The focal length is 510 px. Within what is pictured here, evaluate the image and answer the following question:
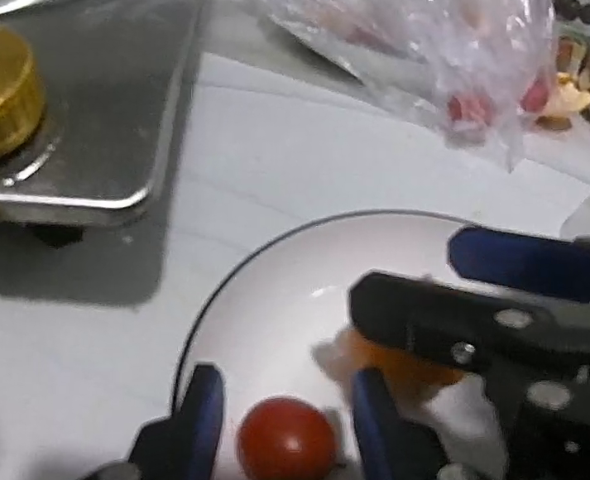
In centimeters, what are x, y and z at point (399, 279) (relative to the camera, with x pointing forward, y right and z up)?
(12.5, 2.6, -1.0)

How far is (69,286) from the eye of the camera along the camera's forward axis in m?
0.183

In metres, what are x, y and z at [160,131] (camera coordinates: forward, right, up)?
(0.143, -0.039, 0.032)

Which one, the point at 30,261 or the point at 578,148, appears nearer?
the point at 30,261

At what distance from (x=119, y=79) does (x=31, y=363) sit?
10.1cm

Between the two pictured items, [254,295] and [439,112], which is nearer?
[254,295]

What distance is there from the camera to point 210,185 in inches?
9.57

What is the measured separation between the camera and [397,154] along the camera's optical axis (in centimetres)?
29.4

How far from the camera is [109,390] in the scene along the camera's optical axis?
0.155 metres

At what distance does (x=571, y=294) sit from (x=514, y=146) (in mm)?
211

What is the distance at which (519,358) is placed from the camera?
0.293 feet

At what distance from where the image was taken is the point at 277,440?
120 millimetres

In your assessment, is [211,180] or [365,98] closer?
[211,180]

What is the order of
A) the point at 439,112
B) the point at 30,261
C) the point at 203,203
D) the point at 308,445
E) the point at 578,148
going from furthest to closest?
the point at 578,148
the point at 439,112
the point at 203,203
the point at 30,261
the point at 308,445

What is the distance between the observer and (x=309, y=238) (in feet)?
0.586

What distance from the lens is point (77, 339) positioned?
166 millimetres

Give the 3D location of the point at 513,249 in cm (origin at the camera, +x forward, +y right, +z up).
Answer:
(15.2, 7.0, -0.3)

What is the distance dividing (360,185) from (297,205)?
42mm

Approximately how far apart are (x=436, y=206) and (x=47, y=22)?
0.685 feet

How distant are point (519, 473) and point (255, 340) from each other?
0.099 metres

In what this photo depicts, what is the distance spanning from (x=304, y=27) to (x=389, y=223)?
0.186 m

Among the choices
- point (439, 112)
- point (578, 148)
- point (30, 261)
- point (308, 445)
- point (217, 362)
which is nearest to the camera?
point (308, 445)

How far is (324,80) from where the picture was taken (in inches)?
13.89
